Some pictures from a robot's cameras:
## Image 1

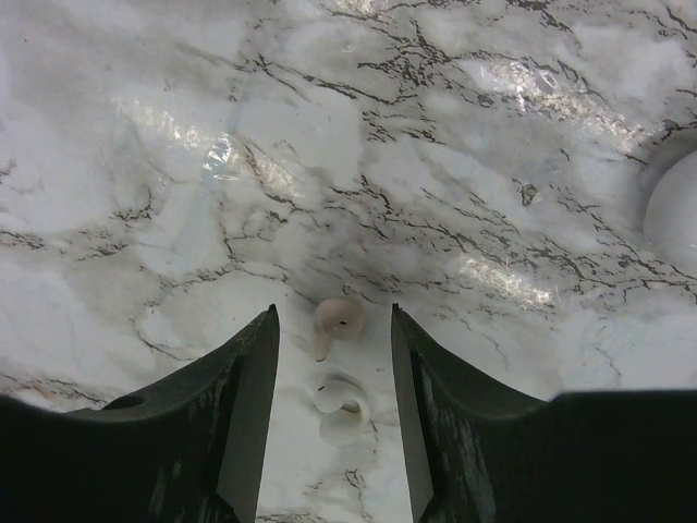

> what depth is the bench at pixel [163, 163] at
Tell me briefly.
Roughly 14.8 cm.
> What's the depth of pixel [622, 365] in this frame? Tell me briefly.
Roughly 16.0 cm from the viewpoint.
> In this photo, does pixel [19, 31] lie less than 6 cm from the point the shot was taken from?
no
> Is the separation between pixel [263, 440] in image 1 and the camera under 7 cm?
no
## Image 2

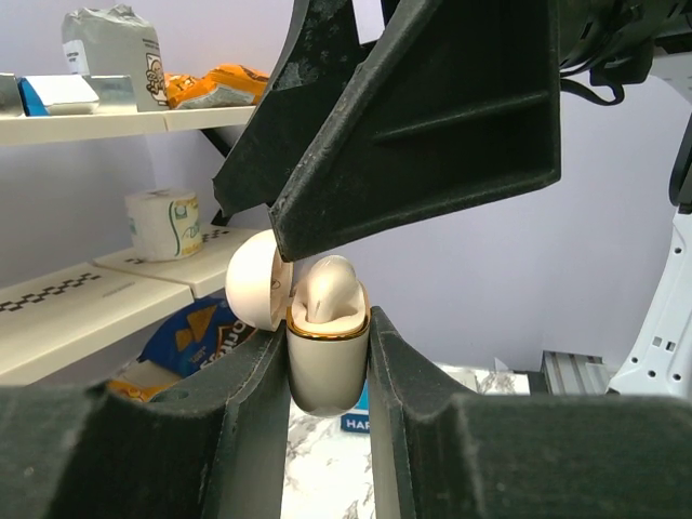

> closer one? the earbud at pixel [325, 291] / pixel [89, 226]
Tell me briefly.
I'd say the earbud at pixel [325, 291].
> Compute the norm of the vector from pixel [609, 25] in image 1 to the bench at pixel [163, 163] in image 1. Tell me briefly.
That's roughly 14.3 cm.
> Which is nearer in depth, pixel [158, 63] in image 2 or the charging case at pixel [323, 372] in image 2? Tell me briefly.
It's the charging case at pixel [323, 372] in image 2.
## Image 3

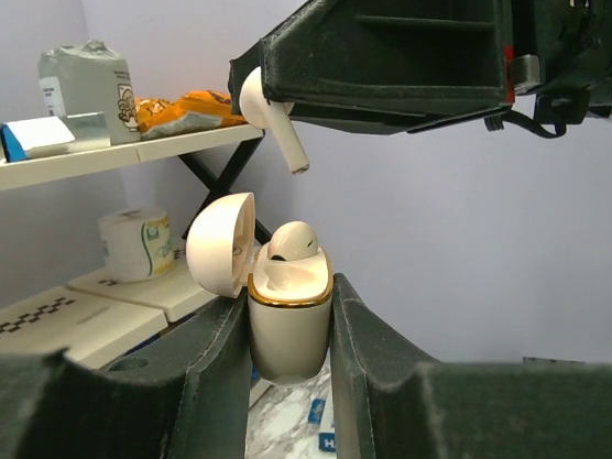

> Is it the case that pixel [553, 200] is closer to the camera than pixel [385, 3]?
no
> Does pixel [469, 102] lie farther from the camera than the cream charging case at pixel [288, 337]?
yes
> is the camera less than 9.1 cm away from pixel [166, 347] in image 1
no
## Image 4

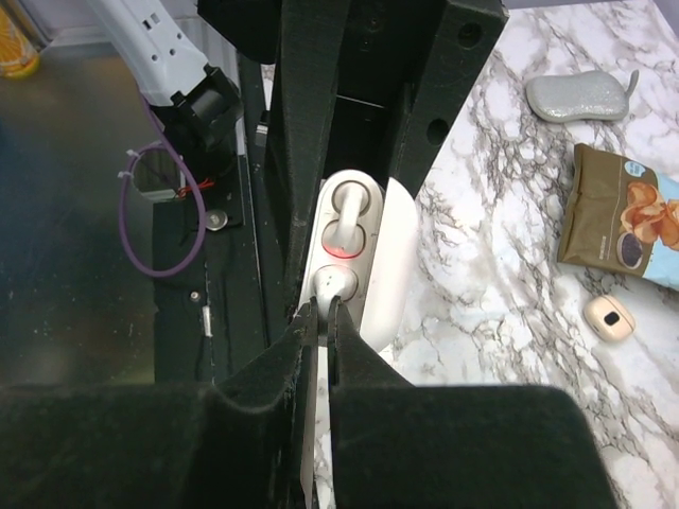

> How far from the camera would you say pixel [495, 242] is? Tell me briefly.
Somewhere near 53.7 cm.
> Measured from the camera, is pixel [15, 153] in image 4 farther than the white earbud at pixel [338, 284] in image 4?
yes
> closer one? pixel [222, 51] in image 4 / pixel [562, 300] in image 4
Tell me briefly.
The nearer one is pixel [562, 300] in image 4.
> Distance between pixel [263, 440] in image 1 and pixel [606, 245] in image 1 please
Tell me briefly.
My estimate is 12.5 cm.
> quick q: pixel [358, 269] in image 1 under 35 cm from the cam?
yes
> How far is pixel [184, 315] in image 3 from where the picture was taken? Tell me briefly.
Depth: 55.7 cm.
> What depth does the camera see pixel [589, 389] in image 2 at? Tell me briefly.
Somewhere near 64.3 cm.
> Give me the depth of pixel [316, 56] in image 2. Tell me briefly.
Its depth is about 16.6 cm.
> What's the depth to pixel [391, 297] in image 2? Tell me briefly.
It's about 78.2 cm away.
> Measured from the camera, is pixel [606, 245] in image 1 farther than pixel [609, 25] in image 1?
yes
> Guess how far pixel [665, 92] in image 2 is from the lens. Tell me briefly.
56.3 cm from the camera.
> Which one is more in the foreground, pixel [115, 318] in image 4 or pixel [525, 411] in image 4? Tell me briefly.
Pixel [525, 411] in image 4.
